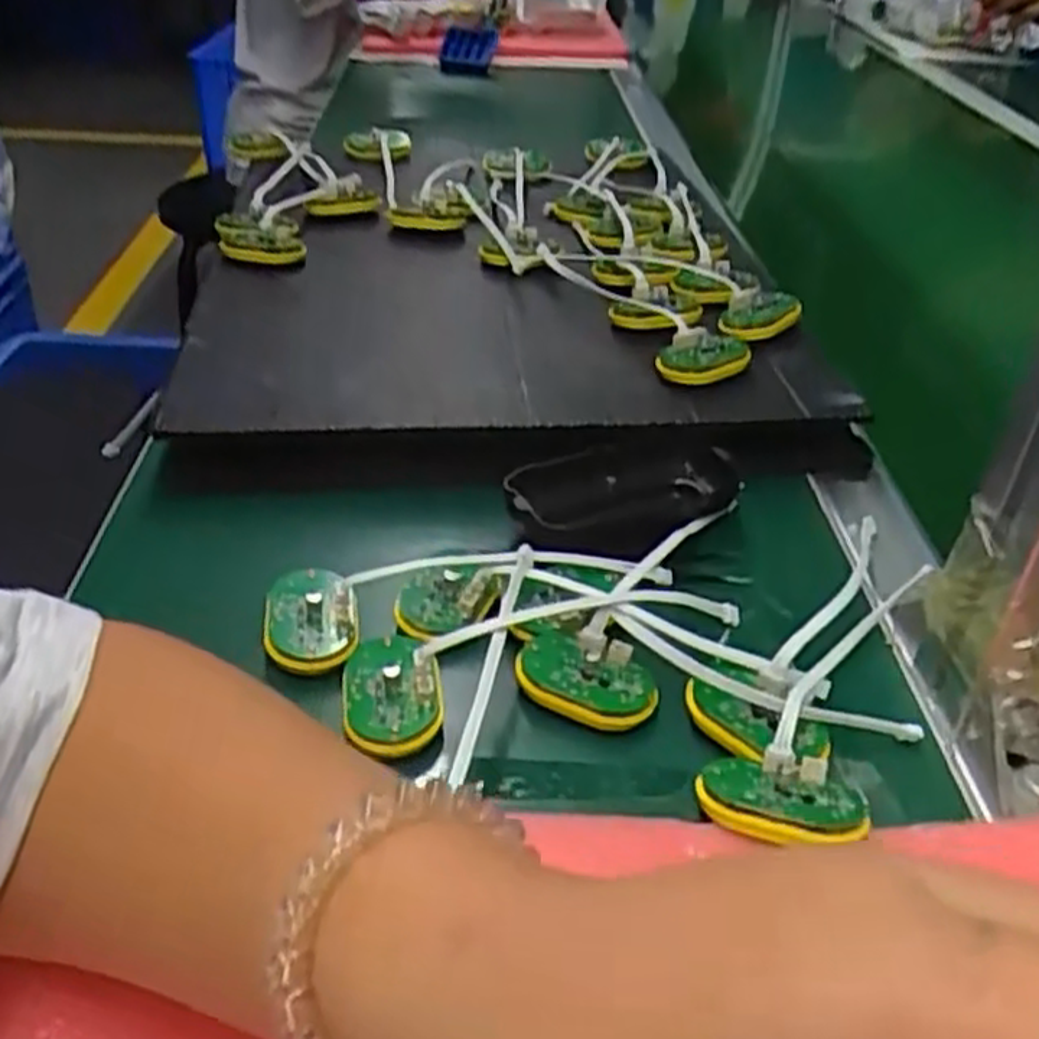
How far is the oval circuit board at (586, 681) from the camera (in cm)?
37.1
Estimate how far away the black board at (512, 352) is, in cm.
59.8
